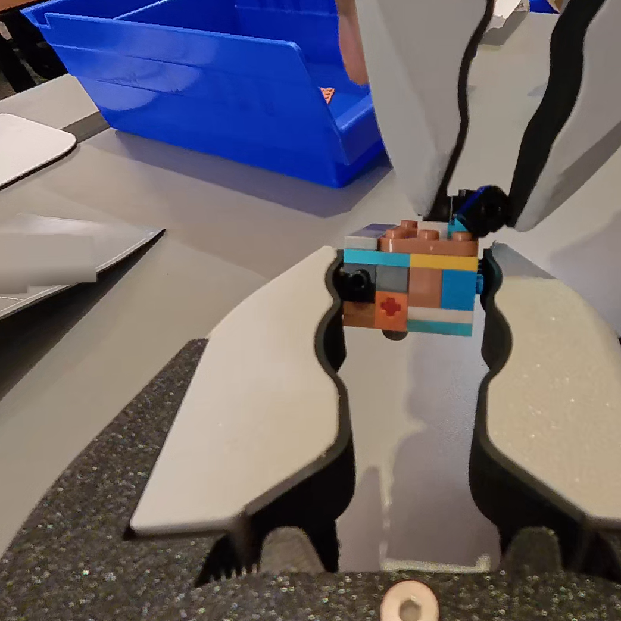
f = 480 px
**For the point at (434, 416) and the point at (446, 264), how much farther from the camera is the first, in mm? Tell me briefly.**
Depth difference is 98 mm.

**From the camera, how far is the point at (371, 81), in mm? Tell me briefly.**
Maybe 91 mm.

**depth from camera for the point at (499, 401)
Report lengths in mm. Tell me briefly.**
Its depth is about 75 mm.

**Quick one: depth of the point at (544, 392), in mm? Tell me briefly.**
Roughly 75 mm from the viewpoint.

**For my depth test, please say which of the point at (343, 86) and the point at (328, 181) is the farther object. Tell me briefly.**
Looks like the point at (343, 86).

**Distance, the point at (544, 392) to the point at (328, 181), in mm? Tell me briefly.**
Somewhere around 287 mm.

